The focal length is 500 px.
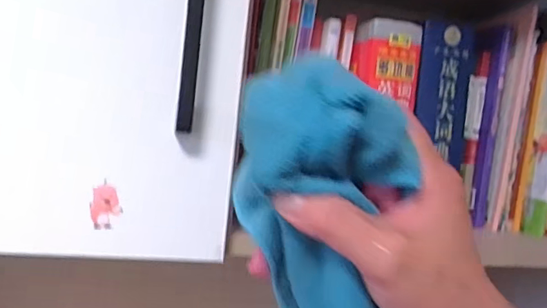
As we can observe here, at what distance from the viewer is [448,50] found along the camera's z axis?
1.777ft

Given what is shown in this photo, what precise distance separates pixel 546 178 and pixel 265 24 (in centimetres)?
36.9

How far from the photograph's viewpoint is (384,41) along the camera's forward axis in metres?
0.519

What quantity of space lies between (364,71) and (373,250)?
1.131 ft

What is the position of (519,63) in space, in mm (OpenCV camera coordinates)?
(286, -105, 580)

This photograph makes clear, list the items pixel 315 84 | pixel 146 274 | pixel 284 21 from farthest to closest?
pixel 146 274 → pixel 284 21 → pixel 315 84

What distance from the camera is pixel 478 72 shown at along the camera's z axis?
0.600 m

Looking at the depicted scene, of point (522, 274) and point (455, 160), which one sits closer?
point (455, 160)

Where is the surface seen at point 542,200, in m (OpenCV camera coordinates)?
(0.316, 0.054, 0.575)

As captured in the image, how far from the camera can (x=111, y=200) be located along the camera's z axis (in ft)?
1.191

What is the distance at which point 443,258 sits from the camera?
217mm

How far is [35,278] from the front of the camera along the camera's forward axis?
0.650 m

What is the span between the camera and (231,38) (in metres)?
0.377

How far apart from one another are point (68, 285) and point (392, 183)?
0.581 metres

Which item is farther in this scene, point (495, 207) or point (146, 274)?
point (146, 274)

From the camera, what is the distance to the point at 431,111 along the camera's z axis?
539mm

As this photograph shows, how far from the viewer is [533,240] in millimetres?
581

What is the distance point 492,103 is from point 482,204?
0.121m

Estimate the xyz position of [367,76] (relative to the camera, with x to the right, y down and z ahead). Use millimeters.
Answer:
(99, -81, 526)

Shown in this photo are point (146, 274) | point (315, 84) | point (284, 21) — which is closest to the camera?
point (315, 84)

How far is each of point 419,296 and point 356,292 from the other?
3.2 centimetres

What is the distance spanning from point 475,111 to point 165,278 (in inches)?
18.41

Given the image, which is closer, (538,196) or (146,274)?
(538,196)
